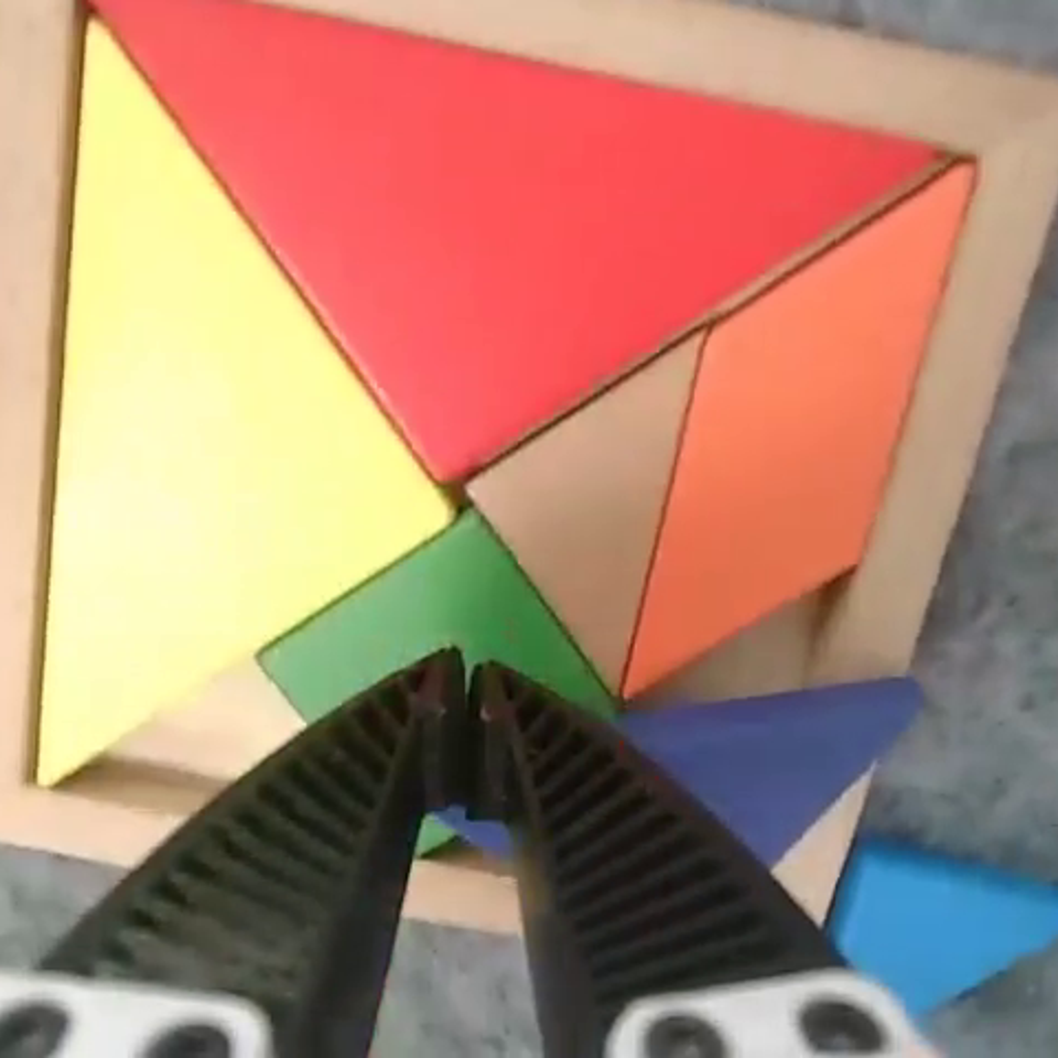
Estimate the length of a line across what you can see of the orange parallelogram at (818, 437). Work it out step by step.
Real size ≈ 2.5 cm
Opposite edges: (691, 400), (888, 458)
Apparent size = √((888 − 691)² + (458 − 400)²) = 205 px
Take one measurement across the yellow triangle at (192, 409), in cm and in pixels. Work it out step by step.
Real size ≈ 4.1 cm
Opposite edges: (60, 401), (390, 423)
Apparent size = √((390 − 60)² + (423 − 401)²) = 331 px
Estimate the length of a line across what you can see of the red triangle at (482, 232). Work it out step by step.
Real size ≈ 4.8 cm
Opposite edges: (432, 471), (519, 57)
Apparent size = √((519 − 432)² + (471 − 57)²) = 423 px
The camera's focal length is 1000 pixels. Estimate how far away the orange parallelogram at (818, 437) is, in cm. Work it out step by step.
Distance = focal length × real size / apparent size = 1000 × 2.5 / 205 = 12.2 cm
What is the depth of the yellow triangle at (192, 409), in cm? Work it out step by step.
Distance = focal length × real size / apparent size = 1000 × 4.1 / 331 = 12.4 cm
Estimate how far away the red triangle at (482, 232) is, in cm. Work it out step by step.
Distance = focal length × real size / apparent size = 1000 × 4.8 / 423 = 11.3 cm
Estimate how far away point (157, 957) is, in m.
0.08
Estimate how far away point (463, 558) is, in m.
0.13
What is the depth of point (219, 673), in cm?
13.7
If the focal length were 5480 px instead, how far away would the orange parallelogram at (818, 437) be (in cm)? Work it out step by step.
Distance = focal length × real size / apparent size = 5480 × 2.5 / 205 = 66.8 cm
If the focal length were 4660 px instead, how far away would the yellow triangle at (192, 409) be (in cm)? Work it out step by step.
Distance = focal length × real size / apparent size = 4660 × 4.1 / 331 = 57.7 cm
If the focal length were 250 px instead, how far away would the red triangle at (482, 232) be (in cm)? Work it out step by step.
Distance = focal length × real size / apparent size = 250 × 4.8 / 423 = 2.8 cm
